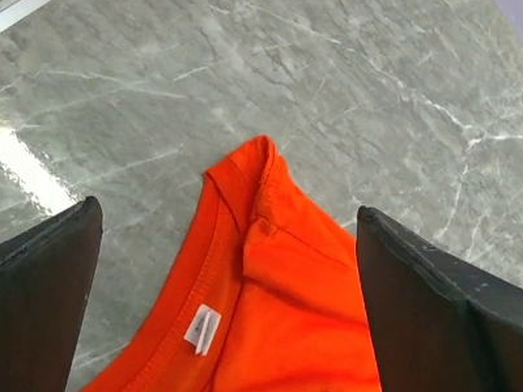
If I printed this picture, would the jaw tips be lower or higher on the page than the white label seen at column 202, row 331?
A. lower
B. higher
B

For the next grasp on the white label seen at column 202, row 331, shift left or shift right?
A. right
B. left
B

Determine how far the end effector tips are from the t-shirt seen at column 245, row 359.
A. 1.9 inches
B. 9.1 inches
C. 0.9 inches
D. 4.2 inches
B

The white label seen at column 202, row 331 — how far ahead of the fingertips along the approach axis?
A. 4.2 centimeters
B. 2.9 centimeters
A

